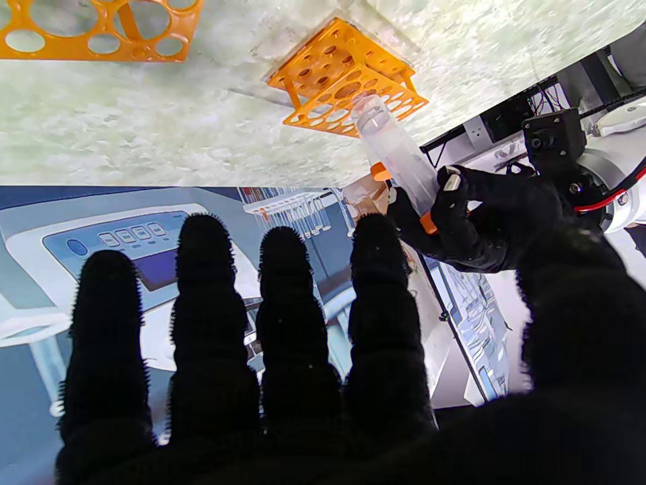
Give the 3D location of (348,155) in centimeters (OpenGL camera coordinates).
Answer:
(5.3, 18.3, -78.3)

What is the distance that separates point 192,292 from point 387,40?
0.411 m

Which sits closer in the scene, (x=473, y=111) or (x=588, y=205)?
(x=588, y=205)

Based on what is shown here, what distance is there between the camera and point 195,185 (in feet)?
1.926

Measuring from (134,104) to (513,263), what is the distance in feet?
1.159

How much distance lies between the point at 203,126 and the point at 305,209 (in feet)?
2.453

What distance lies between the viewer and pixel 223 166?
0.561 meters

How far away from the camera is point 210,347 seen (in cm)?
8.9

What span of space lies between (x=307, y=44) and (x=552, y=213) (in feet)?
0.859

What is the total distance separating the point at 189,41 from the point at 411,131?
640 mm

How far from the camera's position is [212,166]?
0.545 meters

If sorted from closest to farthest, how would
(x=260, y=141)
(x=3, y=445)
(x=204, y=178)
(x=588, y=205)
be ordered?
1. (x=588, y=205)
2. (x=3, y=445)
3. (x=260, y=141)
4. (x=204, y=178)

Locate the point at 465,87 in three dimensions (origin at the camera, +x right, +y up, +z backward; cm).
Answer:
(24.7, 27.2, -66.1)

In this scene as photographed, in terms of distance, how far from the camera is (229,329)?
0.094 m

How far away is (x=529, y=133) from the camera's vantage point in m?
0.331

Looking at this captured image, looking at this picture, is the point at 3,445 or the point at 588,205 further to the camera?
the point at 3,445

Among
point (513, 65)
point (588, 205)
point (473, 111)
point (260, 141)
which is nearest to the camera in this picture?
point (588, 205)

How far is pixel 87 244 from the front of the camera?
535mm

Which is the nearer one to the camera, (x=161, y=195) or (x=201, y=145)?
(x=201, y=145)

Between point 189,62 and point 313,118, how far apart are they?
0.455 ft

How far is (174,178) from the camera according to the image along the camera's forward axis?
532 mm

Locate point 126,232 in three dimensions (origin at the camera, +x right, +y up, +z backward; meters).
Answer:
(-0.332, 0.017, -0.600)

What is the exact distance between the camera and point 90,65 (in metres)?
0.272
